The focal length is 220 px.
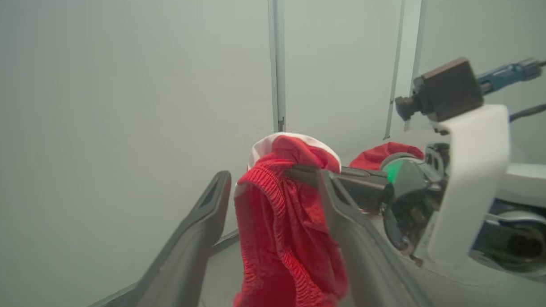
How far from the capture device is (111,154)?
55.9 cm

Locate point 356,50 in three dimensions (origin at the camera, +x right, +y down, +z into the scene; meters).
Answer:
(0.436, -0.532, 1.122)

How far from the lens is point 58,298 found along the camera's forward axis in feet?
1.739

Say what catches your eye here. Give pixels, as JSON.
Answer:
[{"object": "cloth", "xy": [282, 232]}]

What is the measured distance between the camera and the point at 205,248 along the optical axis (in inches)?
2.95

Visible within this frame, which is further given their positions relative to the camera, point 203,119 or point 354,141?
point 354,141

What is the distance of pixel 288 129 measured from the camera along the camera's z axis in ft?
3.073

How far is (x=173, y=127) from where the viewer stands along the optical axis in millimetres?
648

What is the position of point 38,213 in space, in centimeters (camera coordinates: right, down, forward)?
(-54.5, 13.9, 48.2)

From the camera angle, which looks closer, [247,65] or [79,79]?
[79,79]

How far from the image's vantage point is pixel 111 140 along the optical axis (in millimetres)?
554

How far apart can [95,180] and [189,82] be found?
1.188ft

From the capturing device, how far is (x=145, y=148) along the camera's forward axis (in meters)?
0.609

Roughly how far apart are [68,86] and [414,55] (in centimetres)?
170.7

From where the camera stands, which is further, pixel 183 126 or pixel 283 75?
pixel 283 75

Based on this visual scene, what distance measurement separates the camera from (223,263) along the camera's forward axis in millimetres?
863

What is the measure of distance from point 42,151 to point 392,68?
1668 millimetres

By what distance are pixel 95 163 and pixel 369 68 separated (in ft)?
4.287
